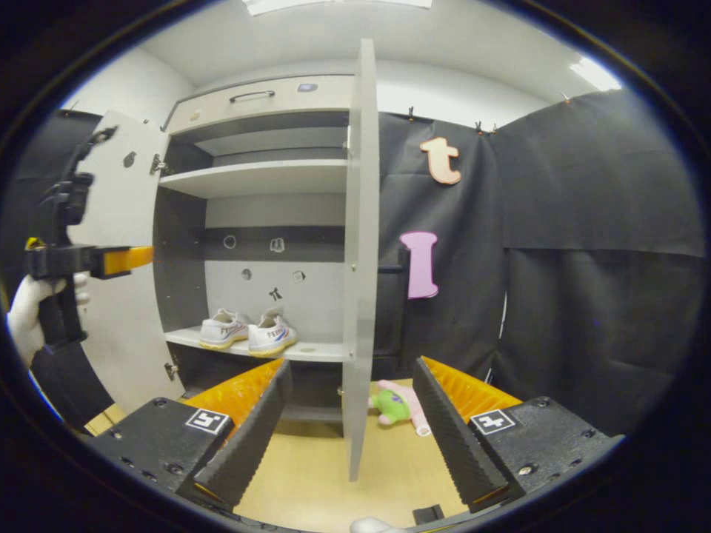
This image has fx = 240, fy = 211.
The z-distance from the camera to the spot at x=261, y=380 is 11.3cm.
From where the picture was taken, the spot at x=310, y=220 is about 69.2cm away.
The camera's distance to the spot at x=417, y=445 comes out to 47.4cm.
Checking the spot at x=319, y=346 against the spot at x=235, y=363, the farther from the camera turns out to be the spot at x=235, y=363.
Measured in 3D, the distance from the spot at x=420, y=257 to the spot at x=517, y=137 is 84.4cm.
